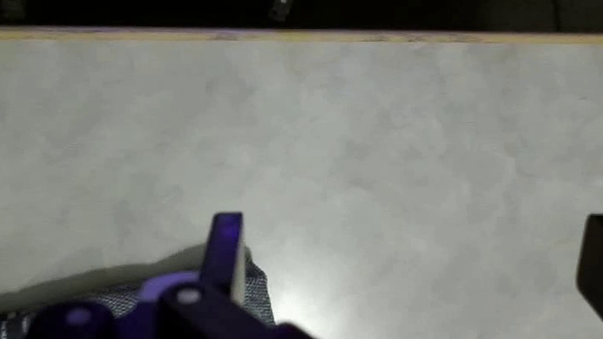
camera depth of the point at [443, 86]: 65.0 centimeters
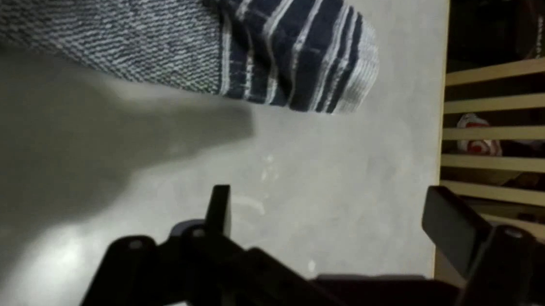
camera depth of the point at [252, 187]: 28.2 centimeters
